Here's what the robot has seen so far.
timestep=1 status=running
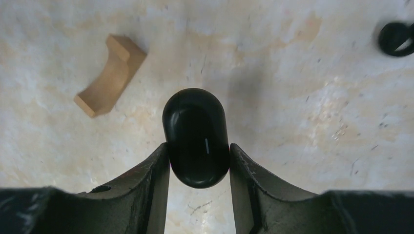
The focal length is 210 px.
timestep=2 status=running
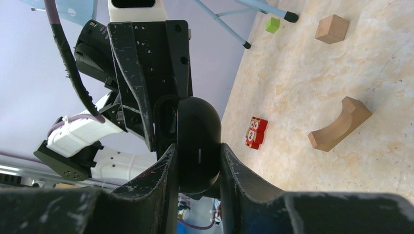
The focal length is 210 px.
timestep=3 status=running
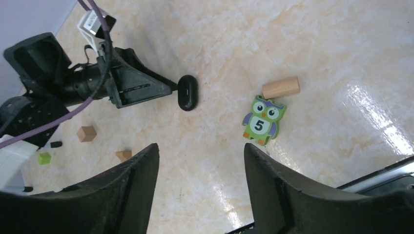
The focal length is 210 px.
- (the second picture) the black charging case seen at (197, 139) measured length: 2.3 inches.
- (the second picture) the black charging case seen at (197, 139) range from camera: 4.9 inches.
